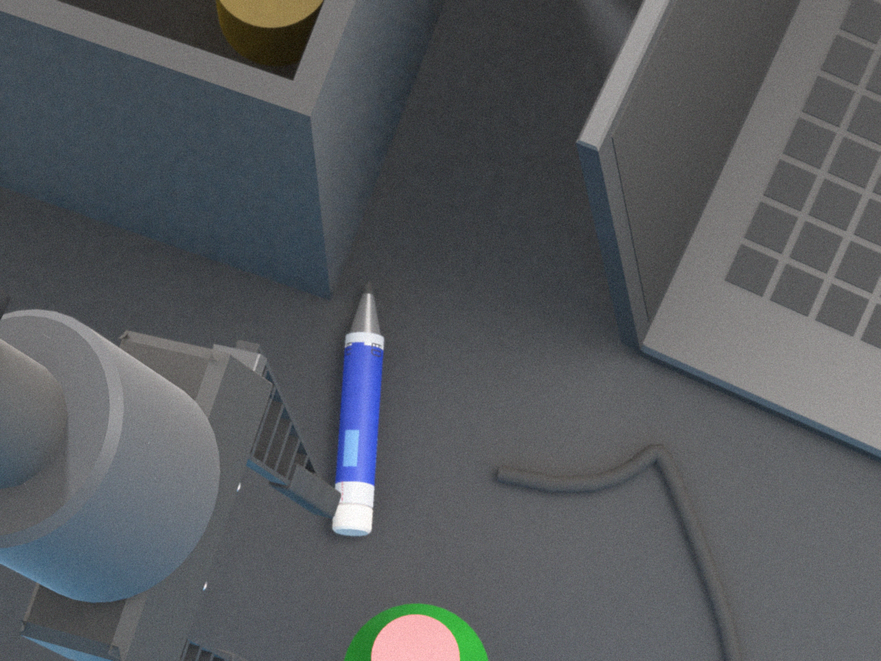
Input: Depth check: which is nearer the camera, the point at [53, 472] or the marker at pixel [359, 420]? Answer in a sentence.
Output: Comparing how far the point at [53, 472] and the marker at pixel [359, 420] are from the camera, the nearer is the point at [53, 472].
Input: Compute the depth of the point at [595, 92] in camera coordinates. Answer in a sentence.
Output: The photo places the point at [595, 92] at a depth of 1.31 meters.
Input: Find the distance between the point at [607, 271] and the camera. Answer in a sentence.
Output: The camera sees the point at [607, 271] at a depth of 1.20 meters.
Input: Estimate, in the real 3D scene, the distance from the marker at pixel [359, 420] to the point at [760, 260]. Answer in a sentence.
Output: In the real scene, the marker at pixel [359, 420] and the point at [760, 260] are separated by 0.17 meters, point to point.
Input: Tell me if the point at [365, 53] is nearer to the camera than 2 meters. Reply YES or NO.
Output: YES
